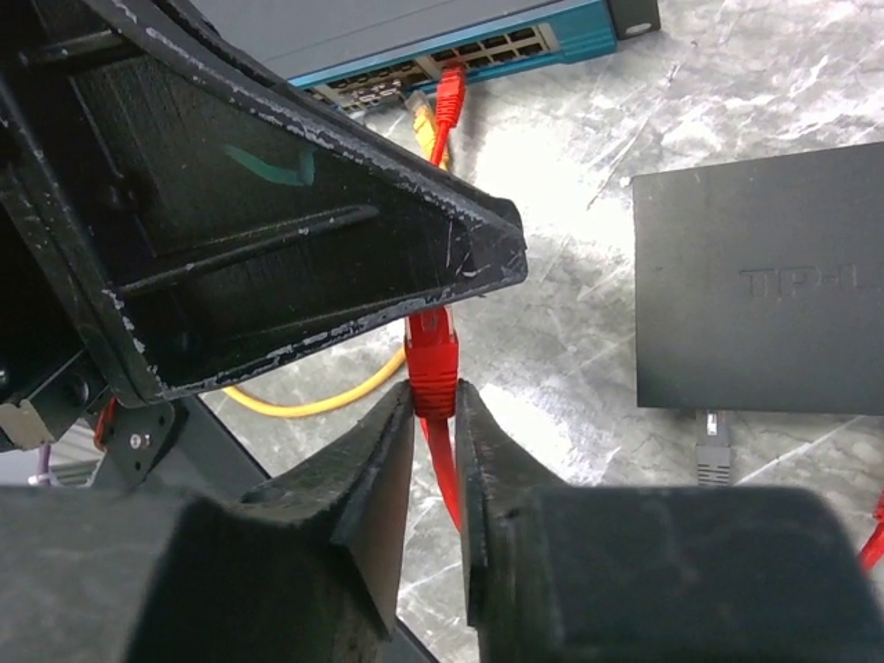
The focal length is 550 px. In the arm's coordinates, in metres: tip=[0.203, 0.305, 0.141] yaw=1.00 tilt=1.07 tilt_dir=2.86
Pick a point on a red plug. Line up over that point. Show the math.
Red plug: at (452, 83)
Spot straight below the gripper: (433, 396)
Gap right in the picture ≈ -0.050 m (measured parallel to the ground, though from here the point appears right of the landing spot)
Gap up in the picture ≈ 0.164 m
Picture right, in the arm's axes = (cos(yaw), sin(yaw)) = (cos(1.00), sin(1.00)) = (0.540, 0.841)
Picture up, in the arm's axes = (-sin(yaw), cos(yaw)) = (-0.841, 0.540)
Move = gap right · picture right + gap up · picture up = -0.050 · (0.540, 0.841) + 0.164 · (-0.841, 0.540) = (-0.165, 0.047) m
Goal = tip + move = (0.203, 0.305) + (-0.165, 0.047) = (0.038, 0.352) m
Length of the move = √((-0.165)² + 0.047²) = 0.172 m
Lined up before the move (within 0.02 m)? 0.172 ≥ 0.02, so no
